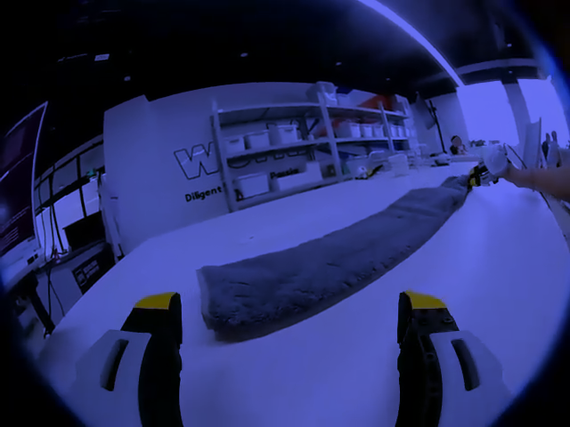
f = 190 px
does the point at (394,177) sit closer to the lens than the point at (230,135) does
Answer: Yes.
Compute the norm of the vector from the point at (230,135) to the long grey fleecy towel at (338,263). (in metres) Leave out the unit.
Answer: 2.76
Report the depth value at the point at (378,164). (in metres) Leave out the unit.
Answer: 1.26
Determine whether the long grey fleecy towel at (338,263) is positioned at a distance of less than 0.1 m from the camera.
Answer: No.
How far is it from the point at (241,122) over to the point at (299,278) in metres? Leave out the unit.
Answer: 2.85
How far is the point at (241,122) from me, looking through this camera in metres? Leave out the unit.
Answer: 2.56
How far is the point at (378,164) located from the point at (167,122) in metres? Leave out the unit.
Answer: 2.73
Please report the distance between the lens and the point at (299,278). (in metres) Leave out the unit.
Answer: 0.19
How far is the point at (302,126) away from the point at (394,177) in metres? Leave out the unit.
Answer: 2.45
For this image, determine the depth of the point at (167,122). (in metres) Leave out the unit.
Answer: 2.08
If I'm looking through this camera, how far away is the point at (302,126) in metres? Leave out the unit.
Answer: 3.00
